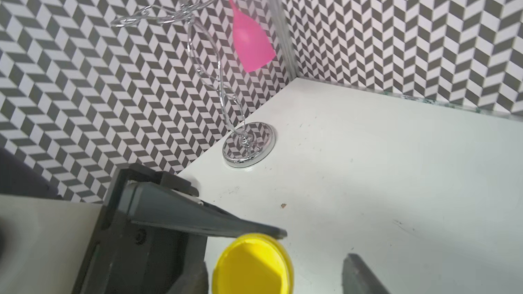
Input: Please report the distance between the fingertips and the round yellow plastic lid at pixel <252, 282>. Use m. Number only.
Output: 0.009
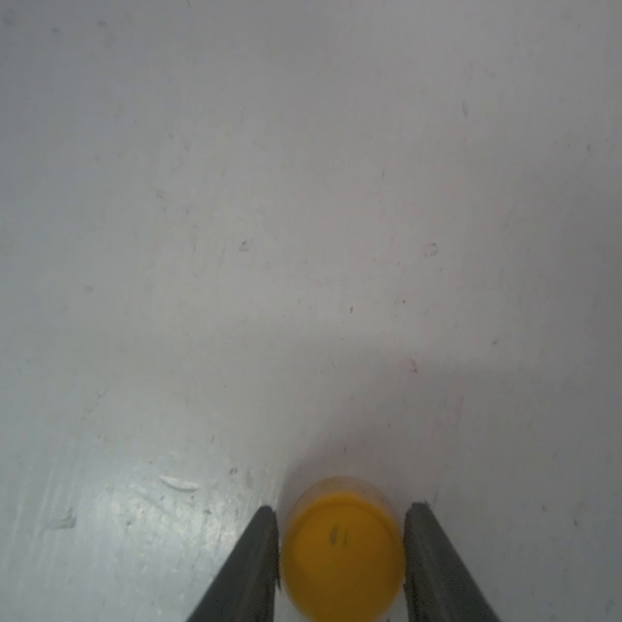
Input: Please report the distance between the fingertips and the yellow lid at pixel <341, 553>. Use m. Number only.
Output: 0.008
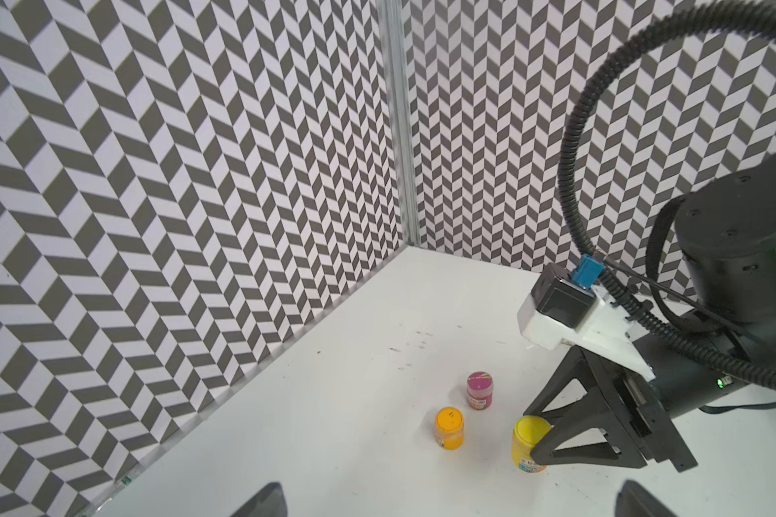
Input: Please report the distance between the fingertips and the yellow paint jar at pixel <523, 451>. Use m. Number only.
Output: 0.218
